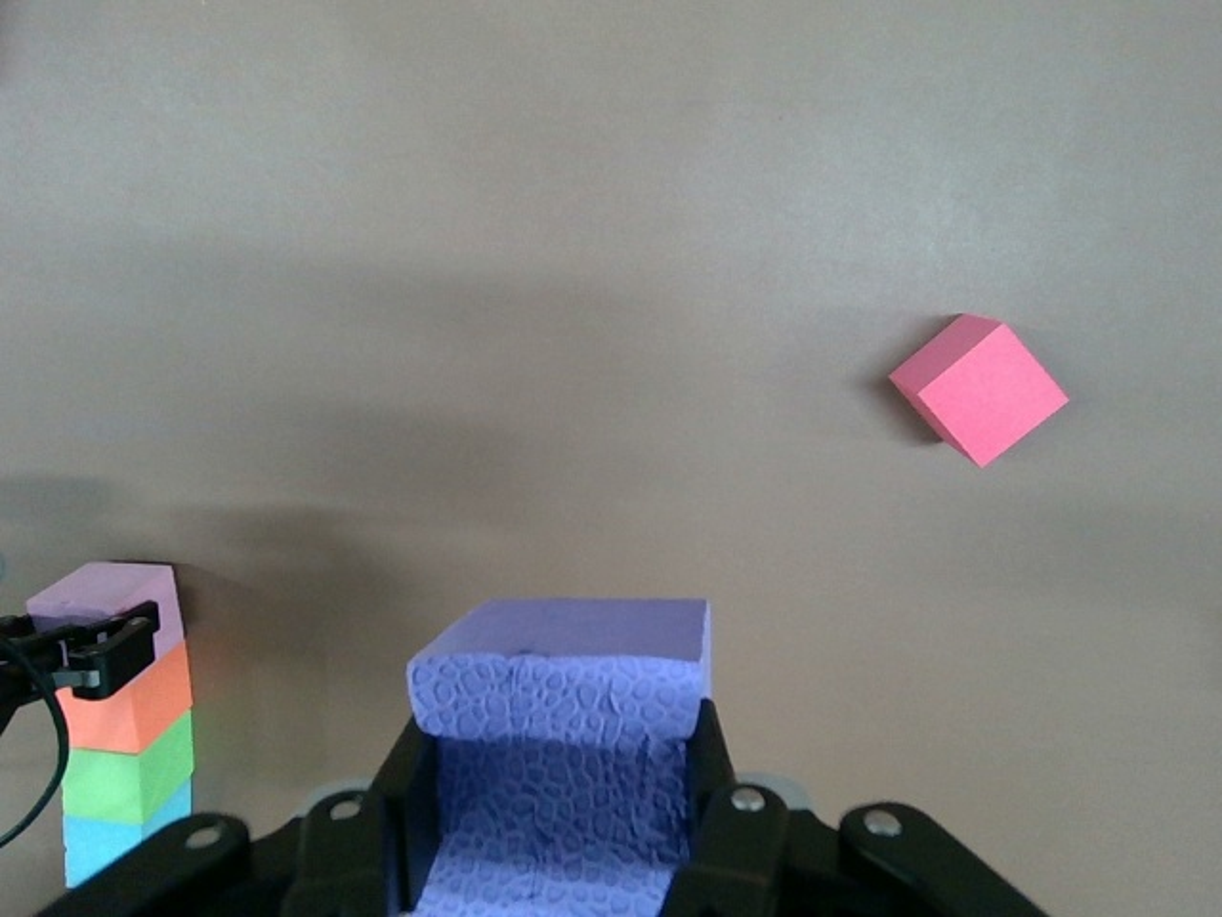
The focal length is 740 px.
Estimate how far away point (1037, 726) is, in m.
0.525
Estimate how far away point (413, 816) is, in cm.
12.5
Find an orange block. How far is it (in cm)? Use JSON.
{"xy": [125, 721], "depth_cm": 48.8}
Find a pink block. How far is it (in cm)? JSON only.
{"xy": [978, 386], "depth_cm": 40.7}
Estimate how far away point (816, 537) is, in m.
0.499
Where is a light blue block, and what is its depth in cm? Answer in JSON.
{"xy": [96, 841], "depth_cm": 51.4}
